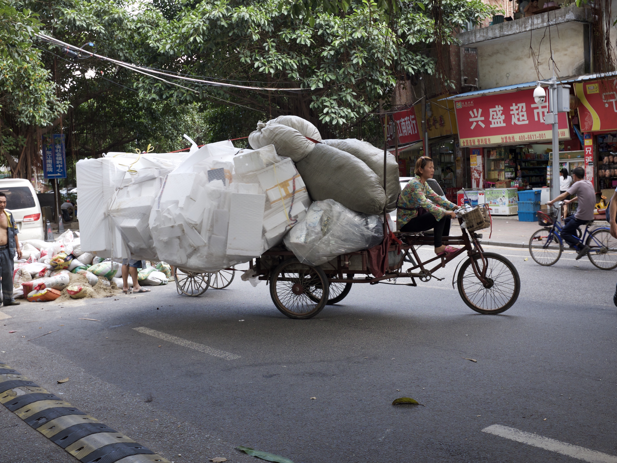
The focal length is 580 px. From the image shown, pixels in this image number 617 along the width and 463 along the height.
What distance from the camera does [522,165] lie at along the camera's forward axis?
18608 millimetres

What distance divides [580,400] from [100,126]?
27164mm

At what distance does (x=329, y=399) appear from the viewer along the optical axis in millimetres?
4045

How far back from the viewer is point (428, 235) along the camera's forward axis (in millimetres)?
6449

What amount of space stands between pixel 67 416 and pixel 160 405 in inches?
23.5

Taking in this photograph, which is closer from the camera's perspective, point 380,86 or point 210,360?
point 210,360

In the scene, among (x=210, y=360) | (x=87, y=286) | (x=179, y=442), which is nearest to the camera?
(x=179, y=442)

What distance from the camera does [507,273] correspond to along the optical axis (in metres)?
6.19

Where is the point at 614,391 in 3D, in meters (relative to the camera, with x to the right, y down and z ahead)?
(2.11, 1.10, 3.97)

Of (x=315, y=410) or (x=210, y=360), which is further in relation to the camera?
(x=210, y=360)

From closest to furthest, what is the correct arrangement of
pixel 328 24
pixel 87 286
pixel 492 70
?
pixel 87 286 → pixel 328 24 → pixel 492 70

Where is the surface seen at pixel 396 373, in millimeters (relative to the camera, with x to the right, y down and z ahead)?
(680, 1105, 4507)

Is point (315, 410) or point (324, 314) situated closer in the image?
point (315, 410)

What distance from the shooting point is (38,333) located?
21.1ft

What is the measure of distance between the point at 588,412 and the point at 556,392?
0.35 metres

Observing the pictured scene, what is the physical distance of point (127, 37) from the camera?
63.0 feet

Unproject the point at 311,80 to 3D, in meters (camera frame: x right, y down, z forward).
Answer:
(0.09, -4.15, 15.95)

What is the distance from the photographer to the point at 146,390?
439 cm

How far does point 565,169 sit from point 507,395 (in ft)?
43.5

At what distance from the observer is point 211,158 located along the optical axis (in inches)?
237

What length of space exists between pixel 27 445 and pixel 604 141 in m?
16.3

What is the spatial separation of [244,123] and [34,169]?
891 cm

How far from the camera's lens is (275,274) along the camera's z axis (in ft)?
21.1
